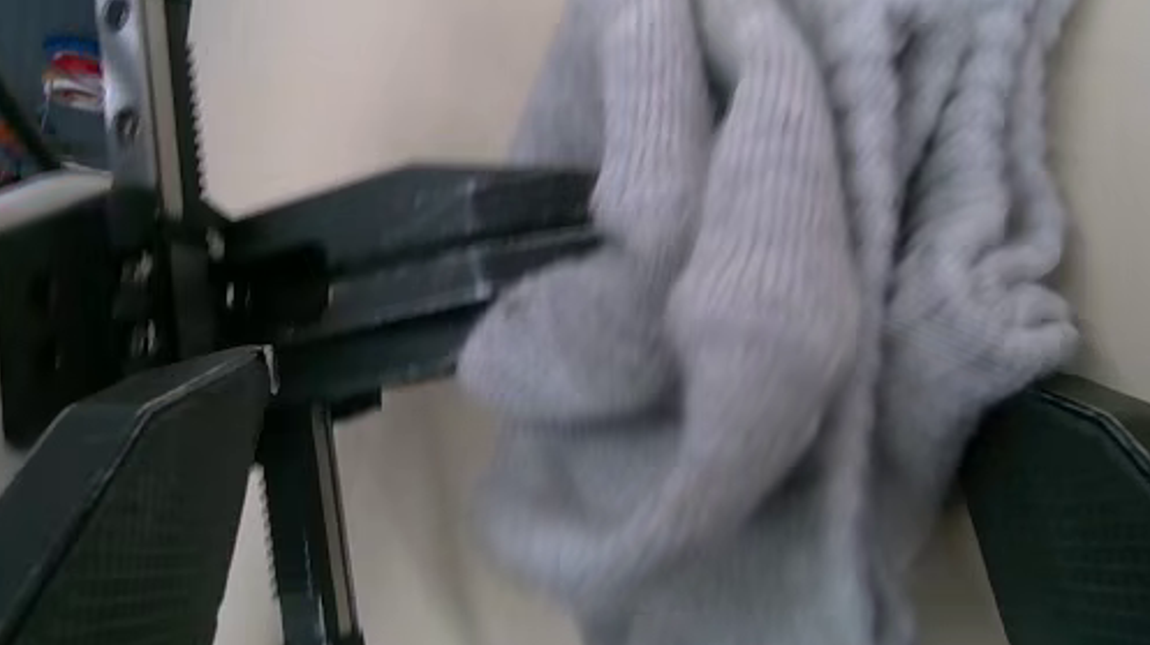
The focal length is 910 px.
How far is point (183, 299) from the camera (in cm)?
13.1
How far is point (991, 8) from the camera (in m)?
0.087
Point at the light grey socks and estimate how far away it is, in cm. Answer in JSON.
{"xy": [792, 234], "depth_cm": 7.5}
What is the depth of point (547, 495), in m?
0.095
